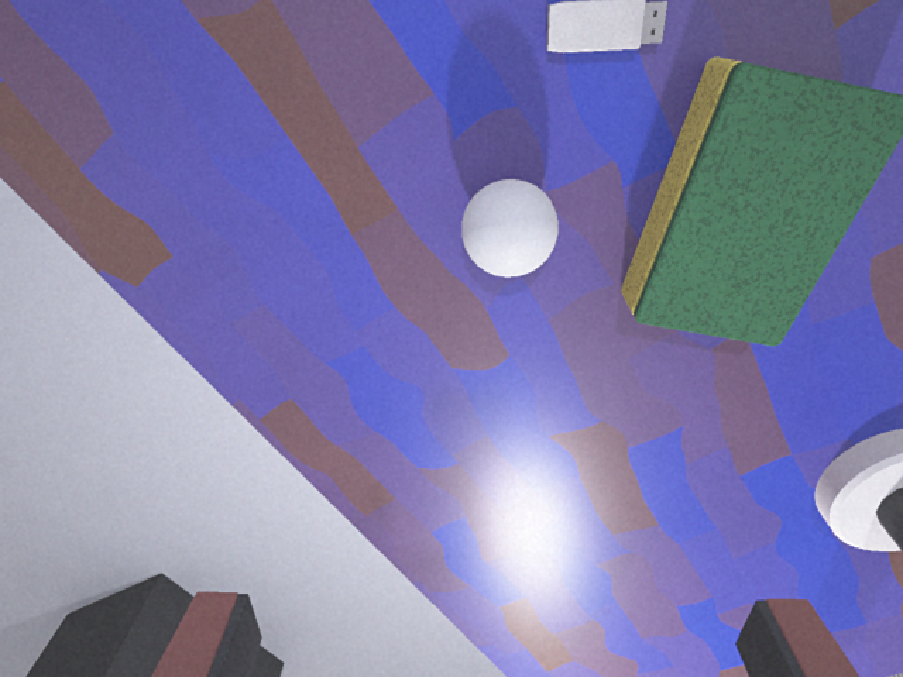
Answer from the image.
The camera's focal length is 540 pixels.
### Tell me whether the hand should shift up or down, as the wrist camera sees it, to point at the sponge at (758, 199).
up

### Tell me whether the hand should shift up or down, as the wrist camera sees it, to point at the plug at (604, 24).
up

### Tell me whether the hand should shift up or down, as the wrist camera sees it, to point at the ball at (510, 227).
up

### Tell me whether the hand should shift up or down, as the wrist camera sees it, to point at point (531, 203).
up

### Tell me whether the hand should shift up or down, as the wrist camera sees it, to point at point (642, 232).
up

### distance from camera to the ball at (510, 227)? [cm] Just the number.
22.1

### Relative to the gripper, is the plug at (604, 24) on the left? Answer yes or no.
No.

### Along the tool's pointing axis, how far past the tip is point (531, 203)? [cm] Just the number.
14.8

